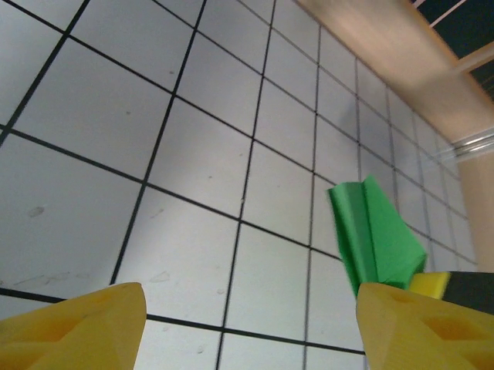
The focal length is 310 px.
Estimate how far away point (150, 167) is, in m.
0.263
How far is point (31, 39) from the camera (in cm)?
23.5
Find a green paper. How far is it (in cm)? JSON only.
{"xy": [380, 250], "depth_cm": 26.4}
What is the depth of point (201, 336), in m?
0.245
